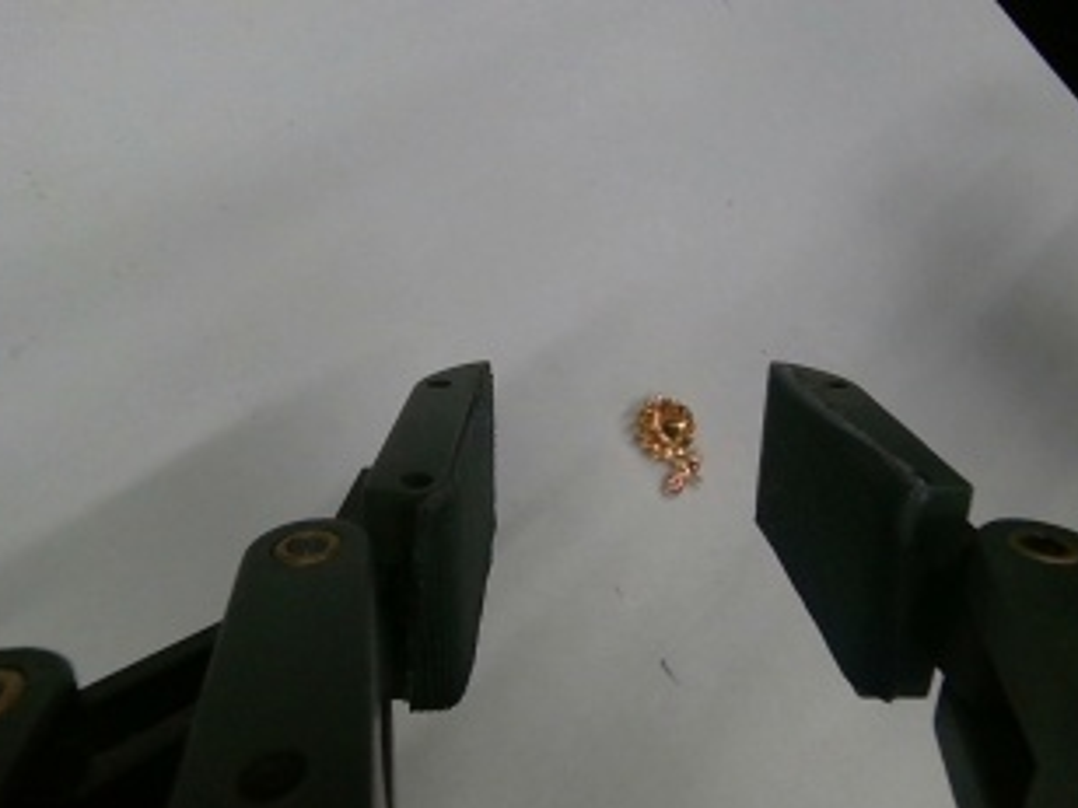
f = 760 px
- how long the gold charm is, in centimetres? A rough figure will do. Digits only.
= 2
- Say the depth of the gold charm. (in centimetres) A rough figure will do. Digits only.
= 17
